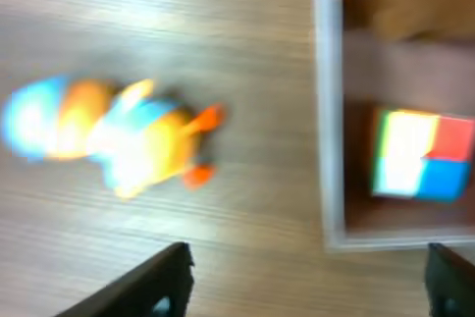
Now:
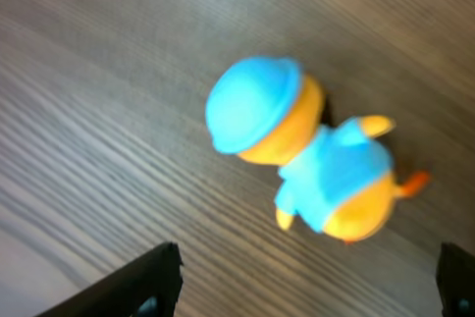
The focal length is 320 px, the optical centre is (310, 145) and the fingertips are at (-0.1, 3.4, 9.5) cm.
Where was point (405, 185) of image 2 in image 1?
[195, 120]
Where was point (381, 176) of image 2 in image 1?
[158, 117]
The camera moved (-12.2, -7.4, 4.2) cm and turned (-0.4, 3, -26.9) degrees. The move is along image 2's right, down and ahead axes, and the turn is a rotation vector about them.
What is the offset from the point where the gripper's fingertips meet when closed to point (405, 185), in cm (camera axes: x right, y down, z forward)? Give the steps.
Match in image 1: (195, 120)
Lens distortion: small
Corrected for the turn = (195, 120) rotated by (0.4, -3, 26.9) degrees = (201, 63)
Disparity in x = 201 - 405 = -204 px
Pixels from centre = 201 - 310 = -109 px
Depth = (focal length × move right - pixels from centre × move ahead) / disparity = (320 × (-12.2) - (-109) × 4.2) / (-204) = (-3904 - (-457.8)) / (-204) = -3446.2 / (-204) = 16.9 cm
Right of the camera = (x - centre x) × depth / focal length = (405 - 310) × 16.9 / 320 = 5.0 cm
Down from the camera = (y - centre y) × depth / focal length = (185 - 145) × 16.9 / 320 = 2.1 cm
Offset = (right, down, depth) - fingertips = (5.0, 2.1, 16.9) - (-0.1, 3.4, 9.5) = (5.1, -1.3, 7.4) cm
Would the fingertips close on that exact spot? no
